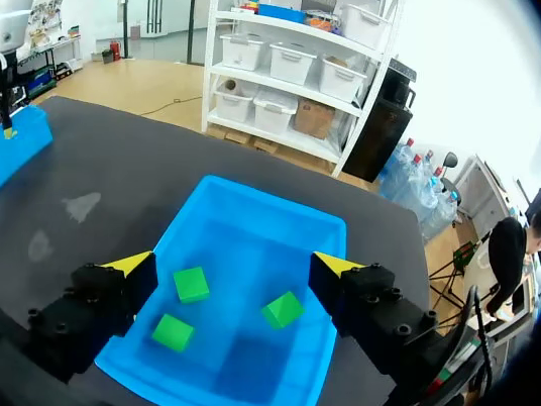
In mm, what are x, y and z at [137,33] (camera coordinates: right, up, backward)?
(-2050, 2703, -2103)

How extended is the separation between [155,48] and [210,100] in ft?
7.655

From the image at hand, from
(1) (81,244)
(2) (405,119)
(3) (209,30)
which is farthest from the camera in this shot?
(2) (405,119)

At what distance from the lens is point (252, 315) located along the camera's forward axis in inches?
8.34

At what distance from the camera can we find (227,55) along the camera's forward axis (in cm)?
114.1

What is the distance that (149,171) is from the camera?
305 millimetres

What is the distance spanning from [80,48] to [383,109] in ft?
14.589

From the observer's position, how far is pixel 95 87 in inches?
67.77

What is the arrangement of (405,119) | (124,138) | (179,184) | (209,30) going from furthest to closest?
(405,119), (209,30), (124,138), (179,184)

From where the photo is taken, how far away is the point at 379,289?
0.241ft

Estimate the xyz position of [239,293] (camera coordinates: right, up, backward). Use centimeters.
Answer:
(-3.2, -10.3, -22.5)

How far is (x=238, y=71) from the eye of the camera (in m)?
1.165

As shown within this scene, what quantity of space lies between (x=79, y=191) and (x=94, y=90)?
8.804ft

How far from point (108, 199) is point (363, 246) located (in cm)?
40.0

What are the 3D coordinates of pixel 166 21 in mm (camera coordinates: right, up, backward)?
(-1465, 2687, -2019)

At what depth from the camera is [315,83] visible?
1276 millimetres

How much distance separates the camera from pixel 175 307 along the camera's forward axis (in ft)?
0.634

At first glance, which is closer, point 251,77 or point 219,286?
point 219,286

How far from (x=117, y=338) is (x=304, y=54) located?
1.383 m

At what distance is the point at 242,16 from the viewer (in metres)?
0.898

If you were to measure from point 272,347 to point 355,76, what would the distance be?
133.8 centimetres

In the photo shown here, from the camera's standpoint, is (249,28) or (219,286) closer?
(219,286)
